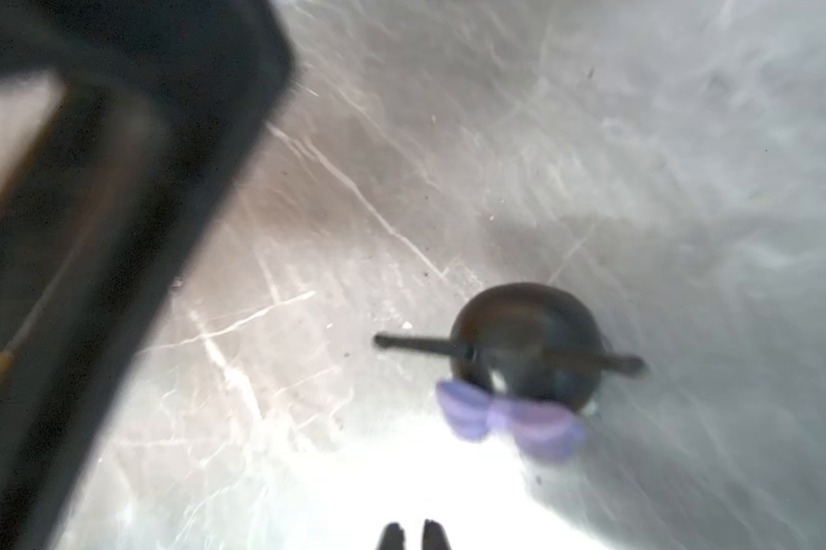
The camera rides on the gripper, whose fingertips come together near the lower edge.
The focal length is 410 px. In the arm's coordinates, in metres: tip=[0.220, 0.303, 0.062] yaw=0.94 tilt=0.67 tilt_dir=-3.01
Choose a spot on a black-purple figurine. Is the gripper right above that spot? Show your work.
Black-purple figurine: pixel (525, 351)
Spot straight below the gripper: (486, 473)
Offset right in the image ≈ 0.022 m
Offset up in the image ≈ 0.042 m
Image right, in the arm's axes = (cos(yaw), sin(yaw)) = (cos(0.94), sin(0.94)) = (0.590, 0.808)
Image up, in the arm's axes = (-sin(yaw), cos(yaw)) = (-0.808, 0.590)
Move = offset right · image right + offset up · image up = 0.022 · (0.590, 0.808) + 0.042 · (-0.808, 0.590) = (-0.021, 0.043) m
Target = tip + move = (0.220, 0.303) + (-0.021, 0.043) = (0.199, 0.346) m
Length of the move = √((-0.021)² + 0.043²) = 0.048 m
Lined up (within 0.02 m)? 0.048 ≥ 0.02, so no
